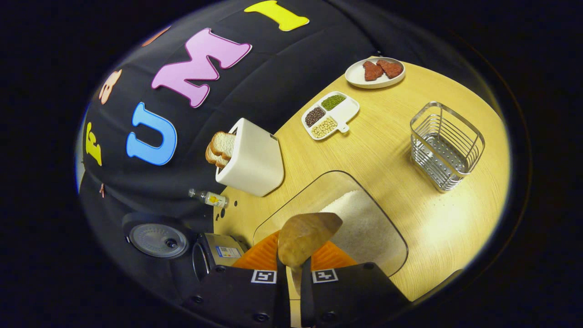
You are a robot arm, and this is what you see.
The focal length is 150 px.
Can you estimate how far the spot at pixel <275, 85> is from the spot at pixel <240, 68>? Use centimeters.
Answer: 17.2 cm.
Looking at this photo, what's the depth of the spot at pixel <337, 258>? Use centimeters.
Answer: 8.3 cm.
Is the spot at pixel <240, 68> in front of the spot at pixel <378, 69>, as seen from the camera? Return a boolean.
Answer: False
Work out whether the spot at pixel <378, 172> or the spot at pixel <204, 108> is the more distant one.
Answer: The spot at pixel <204, 108>.
